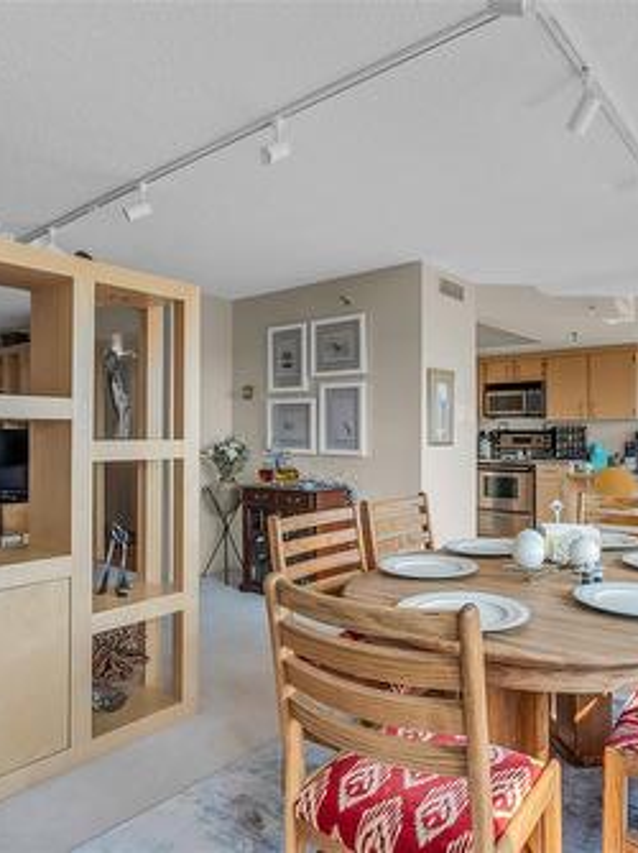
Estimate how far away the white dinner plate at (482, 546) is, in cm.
235.0
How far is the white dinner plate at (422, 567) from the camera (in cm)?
205.7
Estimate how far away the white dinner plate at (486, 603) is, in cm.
161.1
